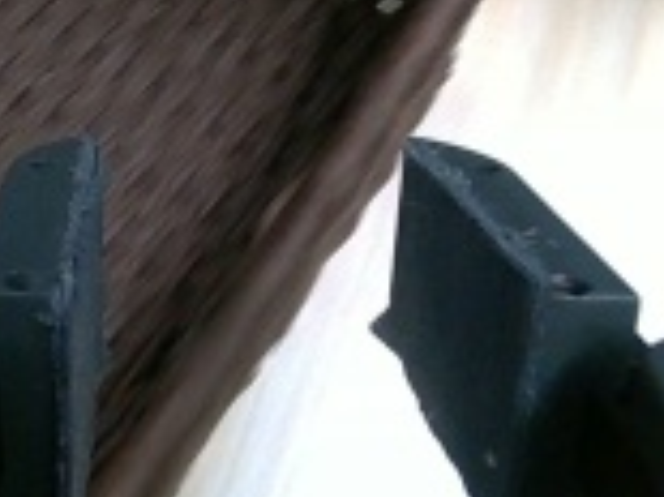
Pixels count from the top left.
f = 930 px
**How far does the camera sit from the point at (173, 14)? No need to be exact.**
305 millimeters

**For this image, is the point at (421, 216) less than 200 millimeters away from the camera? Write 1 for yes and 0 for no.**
1

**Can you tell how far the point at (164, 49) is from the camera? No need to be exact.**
299 millimeters

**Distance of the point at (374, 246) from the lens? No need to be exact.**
293 millimeters

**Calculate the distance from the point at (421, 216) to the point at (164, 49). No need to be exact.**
218 millimeters

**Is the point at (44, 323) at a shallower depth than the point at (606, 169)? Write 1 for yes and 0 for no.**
1

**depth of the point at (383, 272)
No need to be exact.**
290 millimeters

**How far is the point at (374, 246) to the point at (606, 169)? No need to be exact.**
86 millimeters

